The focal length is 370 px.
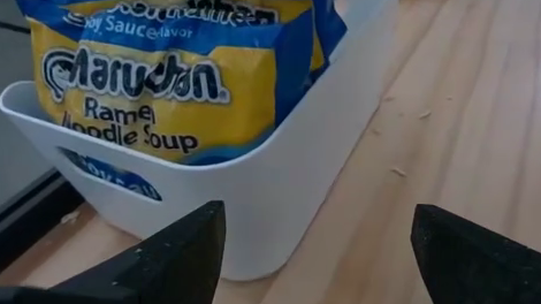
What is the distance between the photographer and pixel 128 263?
69mm

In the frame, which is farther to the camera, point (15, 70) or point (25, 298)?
point (15, 70)

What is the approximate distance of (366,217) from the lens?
193mm

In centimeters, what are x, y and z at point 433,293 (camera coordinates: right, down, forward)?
(4.1, 3.6, 9.1)

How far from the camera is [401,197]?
199mm

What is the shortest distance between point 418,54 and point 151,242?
296 millimetres

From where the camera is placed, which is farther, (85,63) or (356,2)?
(356,2)

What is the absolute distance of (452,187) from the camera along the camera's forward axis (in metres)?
0.200

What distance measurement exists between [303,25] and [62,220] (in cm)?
17.9

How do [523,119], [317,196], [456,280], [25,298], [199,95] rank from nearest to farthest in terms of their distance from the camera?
[25,298], [456,280], [199,95], [317,196], [523,119]

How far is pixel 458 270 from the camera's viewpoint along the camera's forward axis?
0.262 feet

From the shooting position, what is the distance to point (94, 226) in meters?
0.215

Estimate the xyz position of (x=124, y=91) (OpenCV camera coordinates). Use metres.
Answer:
(-0.053, -0.022, 0.140)

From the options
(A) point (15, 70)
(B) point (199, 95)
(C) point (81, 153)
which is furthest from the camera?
(A) point (15, 70)

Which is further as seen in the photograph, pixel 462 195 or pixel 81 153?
pixel 462 195

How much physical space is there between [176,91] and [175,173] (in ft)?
0.096

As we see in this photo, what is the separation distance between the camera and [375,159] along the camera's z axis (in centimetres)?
22.5

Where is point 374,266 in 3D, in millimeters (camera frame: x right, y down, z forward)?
(49, 54, 172)

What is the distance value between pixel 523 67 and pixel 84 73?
29.9 cm

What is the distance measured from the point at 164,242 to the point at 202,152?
0.060 m

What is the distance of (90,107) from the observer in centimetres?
14.6

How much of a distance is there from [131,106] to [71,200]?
0.387ft

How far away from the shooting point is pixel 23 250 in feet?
0.679
